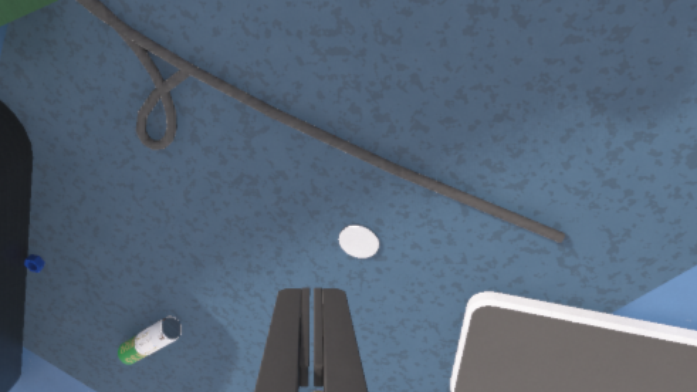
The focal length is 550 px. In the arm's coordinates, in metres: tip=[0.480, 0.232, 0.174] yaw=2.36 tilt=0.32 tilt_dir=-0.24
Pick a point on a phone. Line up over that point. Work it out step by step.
Phone: pixel (619, 378)
Spot straight below the gripper: (382, 108)
Error right in the picture ~ 0.118 m
Error up in the picture ~ -0.116 m
Picture right, in the arm's axes = (cos(yaw), sin(yaw)) = (cos(2.36), sin(2.36)) = (-0.710, 0.704)
Picture up, in the arm's axes = (-sin(yaw), cos(yaw)) = (-0.704, -0.710)
Move = error right * picture right + error up * picture up = 0.118 * (-0.710, 0.704) + (-0.116) * (-0.704, -0.710) = (-0.002, 0.165) m
Goal = tip + move = (0.480, 0.232) + (-0.002, 0.165) = (0.478, 0.397) m
Distance to move = sqrt((-0.002)**2 + 0.165**2) = 0.165 m
Lined up before the move (within 0.02 m)? 0.165 >= 0.02, so no
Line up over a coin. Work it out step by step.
Coin: pixel (358, 240)
Spot straight below the gripper: (382, 108)
Error right in the picture ~ -0.006 m
Error up in the picture ~ -0.069 m
Picture right, in the arm's axes = (cos(yaw), sin(yaw)) = (cos(2.36), sin(2.36)) = (-0.710, 0.704)
Picture up, in the arm's axes = (-sin(yaw), cos(yaw)) = (-0.704, -0.710)
Move = error right * picture right + error up * picture up = -0.006 * (-0.710, 0.704) + (-0.069) * (-0.704, -0.710) = (0.053, 0.045) m
Goal = tip + move = (0.480, 0.232) + (0.053, 0.045) = (0.533, 0.277) m
Distance to move = sqrt(0.053**2 + 0.045**2) = 0.070 m
Lined up before the move (within 0.02 m)? 0.070 >= 0.02, so no
